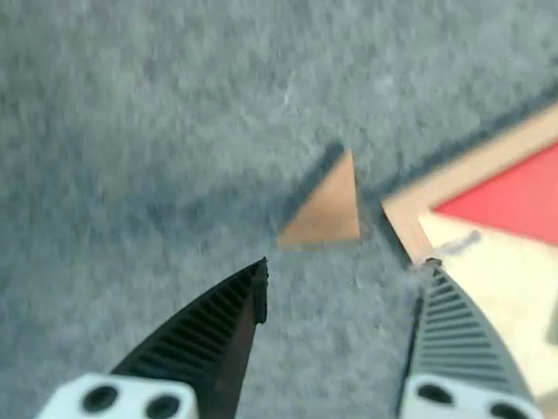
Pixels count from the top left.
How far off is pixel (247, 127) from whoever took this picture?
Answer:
157 mm
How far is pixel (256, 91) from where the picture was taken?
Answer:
153 mm
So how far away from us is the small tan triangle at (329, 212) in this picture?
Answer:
152 mm
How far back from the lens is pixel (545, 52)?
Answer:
140 mm
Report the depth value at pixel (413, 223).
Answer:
151 mm
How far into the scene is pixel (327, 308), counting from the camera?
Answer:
172 mm
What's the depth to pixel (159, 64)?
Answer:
154 mm
